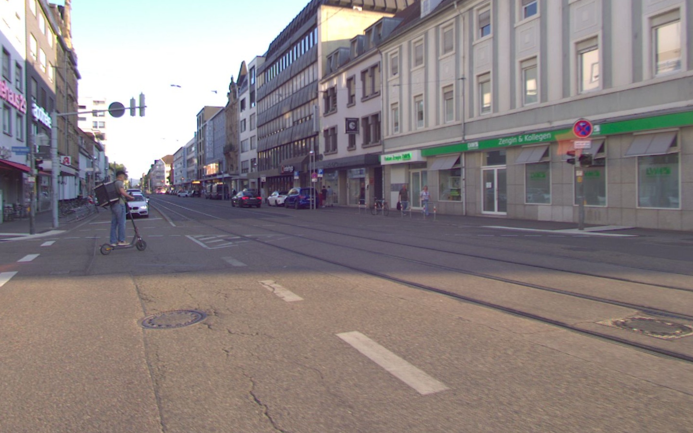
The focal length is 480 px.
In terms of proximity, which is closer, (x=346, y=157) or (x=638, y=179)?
(x=638, y=179)

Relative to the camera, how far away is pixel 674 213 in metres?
16.5

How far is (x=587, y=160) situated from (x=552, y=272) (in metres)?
14.1

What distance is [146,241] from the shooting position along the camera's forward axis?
43.3 ft

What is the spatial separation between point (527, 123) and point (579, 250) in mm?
12645

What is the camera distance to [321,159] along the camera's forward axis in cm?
4261

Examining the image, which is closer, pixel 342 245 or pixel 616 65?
pixel 342 245

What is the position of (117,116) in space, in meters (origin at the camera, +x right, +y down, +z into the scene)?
(-10.75, -4.55, 21.68)

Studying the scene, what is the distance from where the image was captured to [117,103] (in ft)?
71.0

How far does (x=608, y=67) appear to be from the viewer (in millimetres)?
18334

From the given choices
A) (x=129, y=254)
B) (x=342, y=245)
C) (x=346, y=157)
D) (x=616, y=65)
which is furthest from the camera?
(x=346, y=157)

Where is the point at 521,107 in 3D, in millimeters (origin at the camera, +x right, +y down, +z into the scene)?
(7796, -4742, 22136)

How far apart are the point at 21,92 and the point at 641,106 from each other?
1329 inches

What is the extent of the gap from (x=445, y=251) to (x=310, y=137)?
37.1 m

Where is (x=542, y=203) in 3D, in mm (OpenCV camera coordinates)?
(8299, -578, 21368)

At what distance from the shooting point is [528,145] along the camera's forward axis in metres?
21.8

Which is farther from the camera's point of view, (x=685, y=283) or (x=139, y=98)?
(x=139, y=98)

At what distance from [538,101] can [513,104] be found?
1357 mm

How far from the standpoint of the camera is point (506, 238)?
13745mm

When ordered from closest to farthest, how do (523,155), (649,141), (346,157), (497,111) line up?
(649,141) < (523,155) < (497,111) < (346,157)

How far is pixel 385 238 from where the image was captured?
13.6 metres

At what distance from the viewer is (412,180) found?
31.4 m

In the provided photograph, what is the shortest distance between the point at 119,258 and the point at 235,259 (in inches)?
97.5
